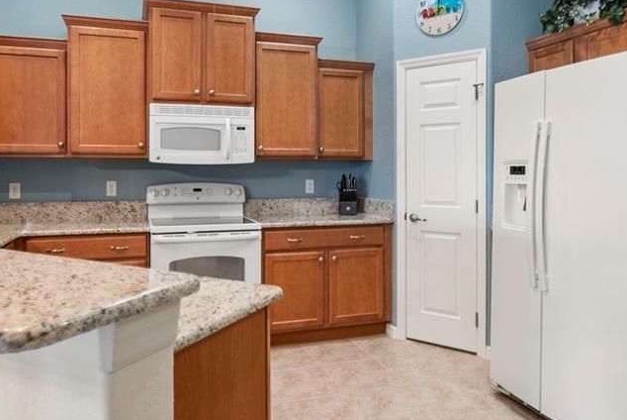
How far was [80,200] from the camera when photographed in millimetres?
3303

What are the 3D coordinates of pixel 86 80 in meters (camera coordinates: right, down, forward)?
(-1.59, -0.91, 2.95)

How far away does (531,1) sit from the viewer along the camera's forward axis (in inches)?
131

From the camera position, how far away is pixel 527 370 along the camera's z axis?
247cm

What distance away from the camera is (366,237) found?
11.6 feet

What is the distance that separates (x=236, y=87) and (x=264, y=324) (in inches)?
98.9

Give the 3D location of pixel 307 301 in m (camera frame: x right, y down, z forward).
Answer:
(-0.06, 0.67, 3.40)

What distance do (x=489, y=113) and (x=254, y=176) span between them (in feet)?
6.13

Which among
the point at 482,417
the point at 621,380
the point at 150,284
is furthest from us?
the point at 482,417

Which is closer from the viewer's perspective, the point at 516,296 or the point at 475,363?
the point at 516,296

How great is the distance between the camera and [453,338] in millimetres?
3407

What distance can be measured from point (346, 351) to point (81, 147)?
93.7 inches

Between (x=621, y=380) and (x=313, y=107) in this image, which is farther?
(x=313, y=107)

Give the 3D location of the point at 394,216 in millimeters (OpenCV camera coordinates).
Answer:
(616, 38, 3591)

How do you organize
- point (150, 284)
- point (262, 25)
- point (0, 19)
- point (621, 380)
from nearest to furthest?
point (150, 284) < point (621, 380) < point (0, 19) < point (262, 25)

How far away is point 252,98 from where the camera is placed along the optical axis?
10.9 feet

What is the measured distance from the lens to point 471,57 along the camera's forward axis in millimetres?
3224

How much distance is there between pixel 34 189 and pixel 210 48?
169cm

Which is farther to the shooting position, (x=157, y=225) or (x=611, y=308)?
(x=157, y=225)

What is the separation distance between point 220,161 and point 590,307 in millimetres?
2359

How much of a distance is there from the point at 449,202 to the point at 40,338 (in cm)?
318

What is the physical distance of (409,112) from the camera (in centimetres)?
348

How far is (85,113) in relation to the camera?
117 inches
